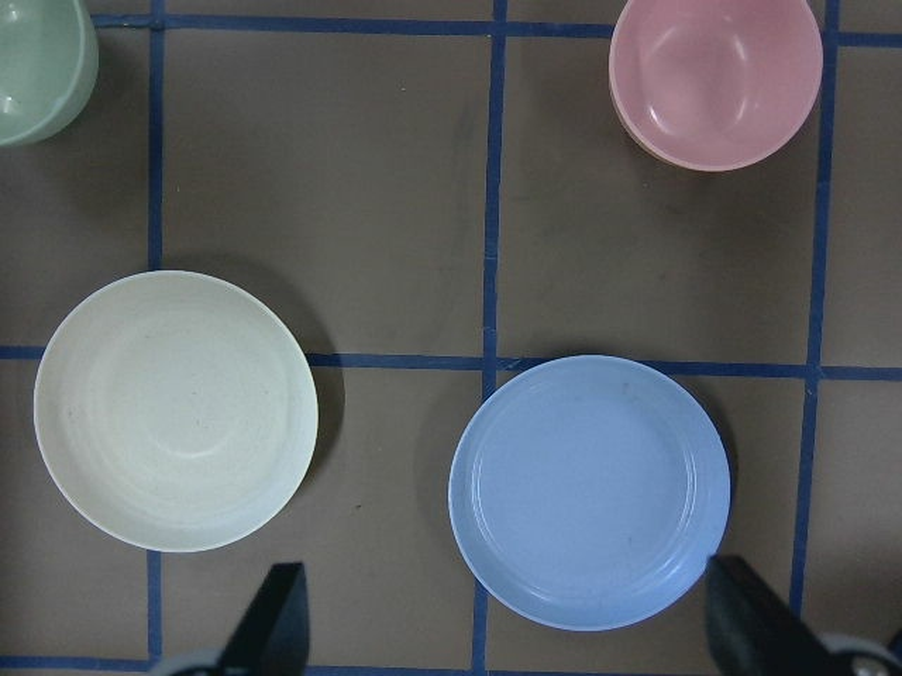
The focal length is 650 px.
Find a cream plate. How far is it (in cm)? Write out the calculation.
Location: (176, 409)
Edge pixels: (34, 411), (317, 411)
Span in the image = 317 - 34 = 283 px
True span ~ 20.2 cm
Depth = focal length * true span / span in the image = 650 * 20.2 / 283 = 46.4 cm
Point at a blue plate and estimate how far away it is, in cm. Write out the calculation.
Location: (591, 490)
Edge pixels: (526, 619), (651, 369)
Span in the image = sqrt((651 - 526)**2 + (619 - 369)**2) = 280 px
True span ~ 20.6 cm
Depth = focal length * true span / span in the image = 650 * 20.6 / 280 = 47.8 cm
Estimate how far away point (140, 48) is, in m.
0.47
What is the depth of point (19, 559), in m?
0.49
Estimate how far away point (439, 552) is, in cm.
49.5
